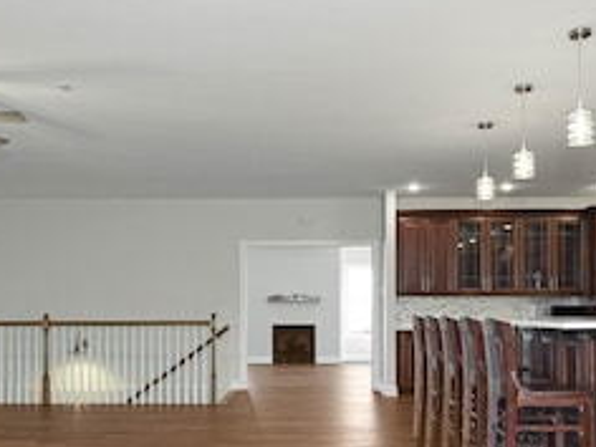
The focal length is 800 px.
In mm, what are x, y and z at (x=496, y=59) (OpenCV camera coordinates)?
(1110, -902, 4602)

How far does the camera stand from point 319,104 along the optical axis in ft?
18.5

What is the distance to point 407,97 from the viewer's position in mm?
5433

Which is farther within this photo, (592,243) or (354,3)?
(592,243)

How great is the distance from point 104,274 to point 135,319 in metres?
0.73

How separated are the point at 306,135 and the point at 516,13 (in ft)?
9.40

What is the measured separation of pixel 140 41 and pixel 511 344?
8.04 ft

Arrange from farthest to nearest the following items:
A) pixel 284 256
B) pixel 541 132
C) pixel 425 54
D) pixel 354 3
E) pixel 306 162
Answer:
pixel 284 256, pixel 306 162, pixel 541 132, pixel 425 54, pixel 354 3

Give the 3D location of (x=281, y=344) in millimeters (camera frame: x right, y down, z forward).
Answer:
(-315, 2331, 14969)

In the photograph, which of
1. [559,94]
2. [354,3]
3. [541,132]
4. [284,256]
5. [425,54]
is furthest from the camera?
[284,256]

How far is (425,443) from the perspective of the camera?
5830 millimetres

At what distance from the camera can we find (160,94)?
211 inches

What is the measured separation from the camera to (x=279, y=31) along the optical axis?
4.16 metres

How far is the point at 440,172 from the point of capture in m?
8.33

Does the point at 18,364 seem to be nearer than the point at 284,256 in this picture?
Yes

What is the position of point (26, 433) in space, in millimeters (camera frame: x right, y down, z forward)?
(-2299, 1782, 6568)

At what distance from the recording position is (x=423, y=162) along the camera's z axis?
778cm

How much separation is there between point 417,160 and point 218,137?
2030 millimetres

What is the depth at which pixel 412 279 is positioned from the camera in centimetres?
978

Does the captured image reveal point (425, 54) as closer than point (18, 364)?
Yes

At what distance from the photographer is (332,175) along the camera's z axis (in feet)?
28.3

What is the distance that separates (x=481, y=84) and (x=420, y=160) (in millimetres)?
2555

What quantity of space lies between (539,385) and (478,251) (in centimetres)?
561
